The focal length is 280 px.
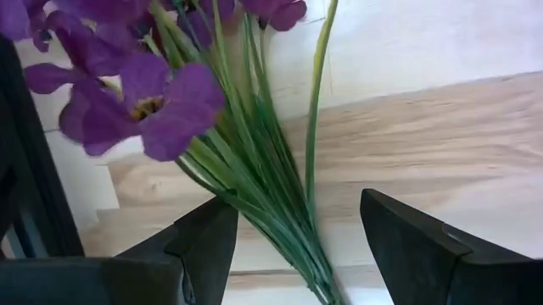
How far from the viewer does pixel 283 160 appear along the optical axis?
0.449 ft

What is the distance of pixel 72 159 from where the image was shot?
0.155m

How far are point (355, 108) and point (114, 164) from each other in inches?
5.22

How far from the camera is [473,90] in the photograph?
12.4 centimetres

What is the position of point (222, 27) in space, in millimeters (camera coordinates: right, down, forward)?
(-24, -58, 125)

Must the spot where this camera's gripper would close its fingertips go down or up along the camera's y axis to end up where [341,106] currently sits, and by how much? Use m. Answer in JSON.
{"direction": "up", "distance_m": 0.042}

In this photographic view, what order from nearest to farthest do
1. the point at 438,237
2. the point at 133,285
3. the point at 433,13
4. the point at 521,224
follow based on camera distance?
the point at 133,285 < the point at 438,237 < the point at 433,13 < the point at 521,224

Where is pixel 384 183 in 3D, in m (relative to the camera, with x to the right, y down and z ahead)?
(0.056, 0.015, 0.140)

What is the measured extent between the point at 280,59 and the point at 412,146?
0.252 feet

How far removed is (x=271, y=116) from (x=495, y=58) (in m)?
0.102

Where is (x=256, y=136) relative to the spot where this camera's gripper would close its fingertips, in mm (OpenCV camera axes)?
(-19, -28, 22)

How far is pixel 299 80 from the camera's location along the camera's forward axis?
131 millimetres

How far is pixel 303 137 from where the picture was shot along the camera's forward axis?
138 mm

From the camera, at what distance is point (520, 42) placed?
4.60 inches

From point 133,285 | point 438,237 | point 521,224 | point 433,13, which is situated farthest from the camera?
point 521,224

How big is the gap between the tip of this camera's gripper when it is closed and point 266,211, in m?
0.033

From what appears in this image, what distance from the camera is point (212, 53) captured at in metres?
0.124

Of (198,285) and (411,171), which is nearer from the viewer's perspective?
(198,285)

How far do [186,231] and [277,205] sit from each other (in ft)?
0.238

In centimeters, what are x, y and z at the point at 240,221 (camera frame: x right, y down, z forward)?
(-1.9, 3.7, 15.4)

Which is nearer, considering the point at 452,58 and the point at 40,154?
the point at 452,58

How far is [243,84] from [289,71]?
2.3 cm

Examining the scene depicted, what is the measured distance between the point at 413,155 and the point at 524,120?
5.0 centimetres

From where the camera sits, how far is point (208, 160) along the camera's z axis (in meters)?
0.133

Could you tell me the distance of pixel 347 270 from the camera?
15.7 cm

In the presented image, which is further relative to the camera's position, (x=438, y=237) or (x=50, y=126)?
(x=50, y=126)

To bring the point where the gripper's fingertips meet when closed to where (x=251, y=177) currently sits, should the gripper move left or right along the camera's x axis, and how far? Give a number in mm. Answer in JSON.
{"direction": "left", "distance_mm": 21}
